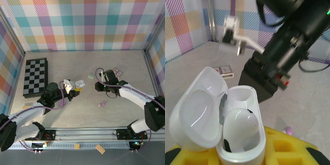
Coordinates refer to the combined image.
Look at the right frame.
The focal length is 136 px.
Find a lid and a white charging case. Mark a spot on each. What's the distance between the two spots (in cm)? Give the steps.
Lid: at (197, 115), depth: about 5.3 cm
White charging case: at (242, 157), depth: about 5.0 cm
Difference across the image: about 2.3 cm
Depth difference = 5.3 - 5.0 = 0.3 cm
Distance = sqrt(difference across the image^2 + depth difference^2) = sqrt(2.3^2 + 0.3^2) = 2.3 cm
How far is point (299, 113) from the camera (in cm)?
35.9
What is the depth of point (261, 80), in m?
0.202
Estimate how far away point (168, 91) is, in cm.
43.1
